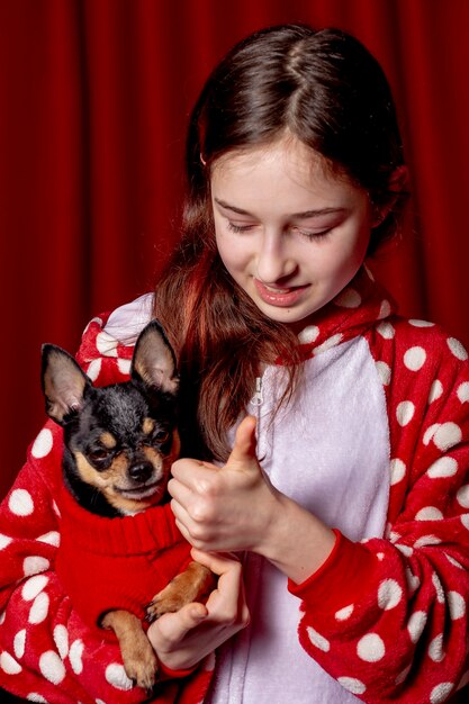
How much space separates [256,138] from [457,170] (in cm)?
96

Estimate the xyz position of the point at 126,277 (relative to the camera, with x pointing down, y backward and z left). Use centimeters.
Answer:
(-15, -188, 21)

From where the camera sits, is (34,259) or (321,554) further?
(34,259)

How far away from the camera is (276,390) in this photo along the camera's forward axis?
1.17 metres

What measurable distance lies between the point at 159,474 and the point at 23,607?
250mm

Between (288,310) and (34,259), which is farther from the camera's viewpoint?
(34,259)

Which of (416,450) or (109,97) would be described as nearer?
(416,450)

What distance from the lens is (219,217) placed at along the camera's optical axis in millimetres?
1078

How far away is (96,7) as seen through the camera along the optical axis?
5.86 feet

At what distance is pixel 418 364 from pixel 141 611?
0.45 meters

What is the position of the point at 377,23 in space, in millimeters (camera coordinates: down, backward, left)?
(-620, -1812, -269)

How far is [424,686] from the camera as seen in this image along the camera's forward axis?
1.07 metres

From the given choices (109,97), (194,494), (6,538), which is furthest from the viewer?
(109,97)

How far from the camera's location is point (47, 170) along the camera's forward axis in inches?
71.2

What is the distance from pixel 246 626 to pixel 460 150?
112 cm

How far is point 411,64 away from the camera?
1.85 meters

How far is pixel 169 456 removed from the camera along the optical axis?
1.07 meters

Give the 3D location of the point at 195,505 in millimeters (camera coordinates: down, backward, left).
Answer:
(153, -956, 39)

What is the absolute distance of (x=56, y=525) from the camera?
1.19 metres

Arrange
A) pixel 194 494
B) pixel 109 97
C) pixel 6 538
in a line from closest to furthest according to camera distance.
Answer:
pixel 194 494, pixel 6 538, pixel 109 97

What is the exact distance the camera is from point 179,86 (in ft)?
5.98

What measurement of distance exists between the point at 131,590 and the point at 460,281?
1.12 metres

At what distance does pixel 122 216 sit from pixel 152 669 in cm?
104
